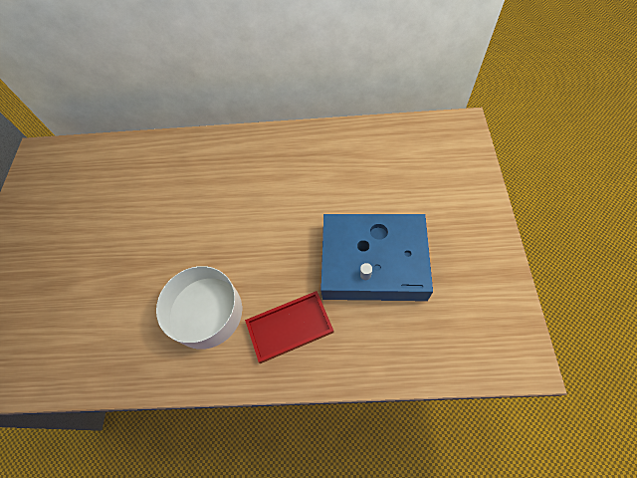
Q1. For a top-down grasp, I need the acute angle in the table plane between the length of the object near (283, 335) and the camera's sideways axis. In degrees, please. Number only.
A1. 22

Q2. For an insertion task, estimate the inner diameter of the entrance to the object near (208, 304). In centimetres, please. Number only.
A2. 14.3

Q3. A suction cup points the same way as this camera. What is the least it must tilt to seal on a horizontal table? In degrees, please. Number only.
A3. 27

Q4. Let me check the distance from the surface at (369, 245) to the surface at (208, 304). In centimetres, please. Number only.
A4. 33.8

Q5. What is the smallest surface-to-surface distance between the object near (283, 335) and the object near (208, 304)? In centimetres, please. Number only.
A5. 1.3

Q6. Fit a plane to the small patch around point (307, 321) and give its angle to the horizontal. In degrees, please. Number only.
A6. 0

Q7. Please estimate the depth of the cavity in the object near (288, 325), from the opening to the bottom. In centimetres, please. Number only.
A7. 1.0

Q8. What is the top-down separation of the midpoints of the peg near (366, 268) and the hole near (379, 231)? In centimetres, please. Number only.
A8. 9.5

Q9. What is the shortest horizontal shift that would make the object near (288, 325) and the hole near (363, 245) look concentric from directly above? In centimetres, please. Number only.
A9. 20.3

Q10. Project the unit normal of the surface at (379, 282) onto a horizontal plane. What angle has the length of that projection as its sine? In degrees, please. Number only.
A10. 0

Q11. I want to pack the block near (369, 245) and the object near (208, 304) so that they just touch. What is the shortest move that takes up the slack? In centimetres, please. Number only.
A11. 15.8

